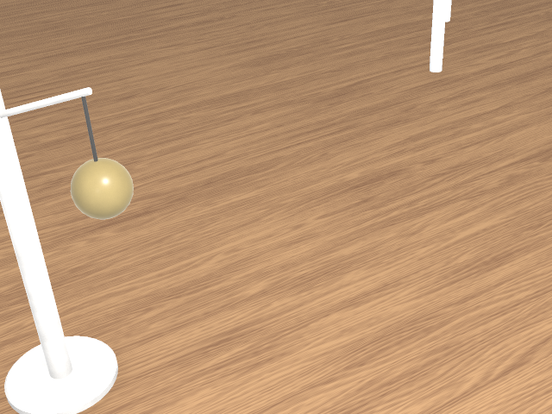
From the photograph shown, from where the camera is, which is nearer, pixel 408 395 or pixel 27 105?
pixel 27 105

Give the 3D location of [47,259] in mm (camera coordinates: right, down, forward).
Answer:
(-340, 78, 1090)

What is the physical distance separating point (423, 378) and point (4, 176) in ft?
1.66

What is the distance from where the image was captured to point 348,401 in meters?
0.82

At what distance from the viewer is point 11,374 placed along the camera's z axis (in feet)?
2.82

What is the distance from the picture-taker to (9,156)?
27.83 inches

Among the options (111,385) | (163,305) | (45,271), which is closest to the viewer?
(45,271)

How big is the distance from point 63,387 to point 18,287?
246 mm

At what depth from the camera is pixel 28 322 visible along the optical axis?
96.5 cm

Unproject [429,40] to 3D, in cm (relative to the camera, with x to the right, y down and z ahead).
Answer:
(38.6, -41.8, 184.7)

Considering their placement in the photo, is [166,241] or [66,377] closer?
[66,377]

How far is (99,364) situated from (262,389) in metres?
0.20

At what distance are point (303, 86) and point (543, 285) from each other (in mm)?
804

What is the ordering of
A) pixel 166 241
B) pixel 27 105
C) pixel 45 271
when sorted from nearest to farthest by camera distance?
pixel 27 105 → pixel 45 271 → pixel 166 241

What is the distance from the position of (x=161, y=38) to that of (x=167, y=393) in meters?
1.33

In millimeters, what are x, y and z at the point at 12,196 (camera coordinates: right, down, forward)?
(-261, -11, 725)

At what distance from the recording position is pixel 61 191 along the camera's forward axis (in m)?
1.27

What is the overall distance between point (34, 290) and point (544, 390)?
0.57m

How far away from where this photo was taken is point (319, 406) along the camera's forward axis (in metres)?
0.81

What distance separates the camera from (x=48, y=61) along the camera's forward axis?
1857 mm

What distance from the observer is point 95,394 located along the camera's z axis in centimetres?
82.7

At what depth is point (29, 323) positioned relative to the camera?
3.156 ft
